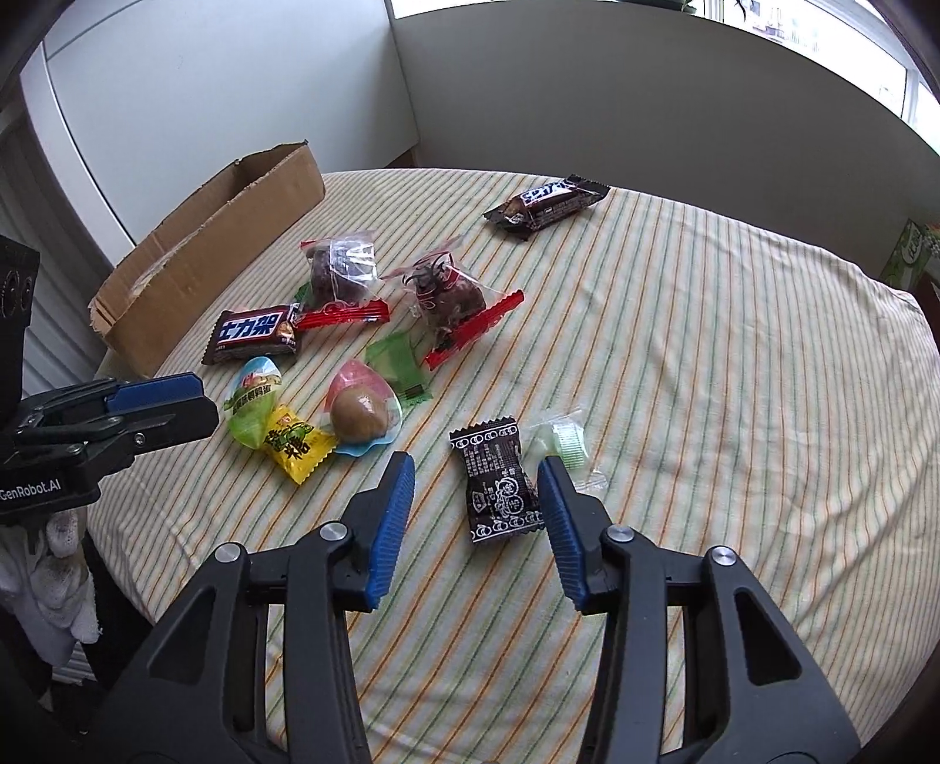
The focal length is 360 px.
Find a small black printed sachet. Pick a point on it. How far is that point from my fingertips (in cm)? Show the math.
Where the fingertips would meet: at (475, 470), depth ≈ 12.9 cm
Small black printed sachet: at (497, 479), depth ≈ 13.0 cm
Ahead = object depth - fingertip depth = 13.0 - 12.9 = 0.1 cm
Right of the fingertips ≈ 0.8 cm
Down from the fingertips ≈ 0.4 cm
Distance = sqrt(ahead^2 + right^2 + down^2) = sqrt(0.1^2 + 0.8^2 + 0.4^2) = 0.9 cm
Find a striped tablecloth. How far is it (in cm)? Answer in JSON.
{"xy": [705, 365], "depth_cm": 15.4}
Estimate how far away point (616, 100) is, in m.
0.468
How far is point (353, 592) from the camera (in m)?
0.063
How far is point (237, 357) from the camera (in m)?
0.196
